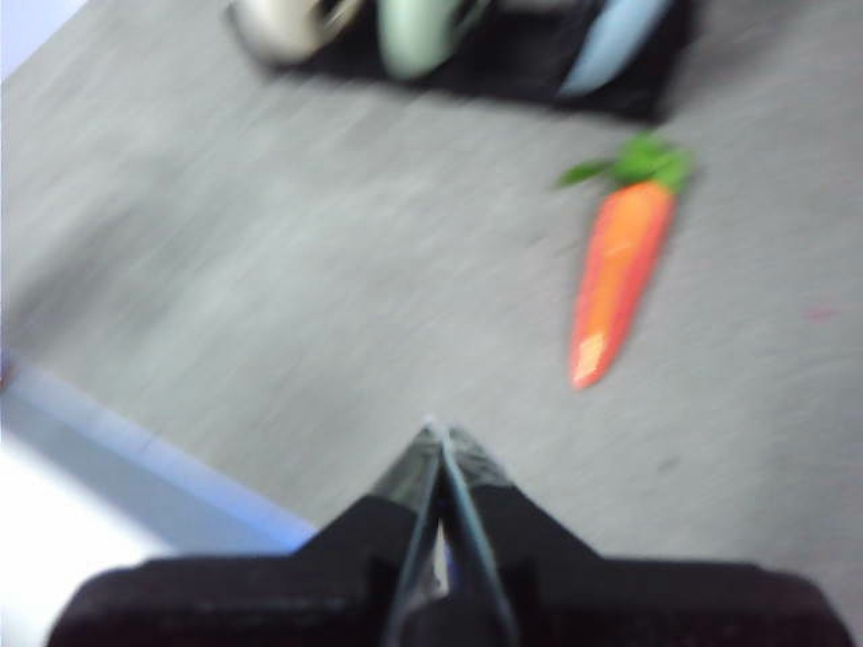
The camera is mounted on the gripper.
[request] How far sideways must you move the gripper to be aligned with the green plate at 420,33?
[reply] 16 mm left.
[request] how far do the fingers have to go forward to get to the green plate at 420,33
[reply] 400 mm.
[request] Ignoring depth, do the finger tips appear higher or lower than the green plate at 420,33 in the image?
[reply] Lower.
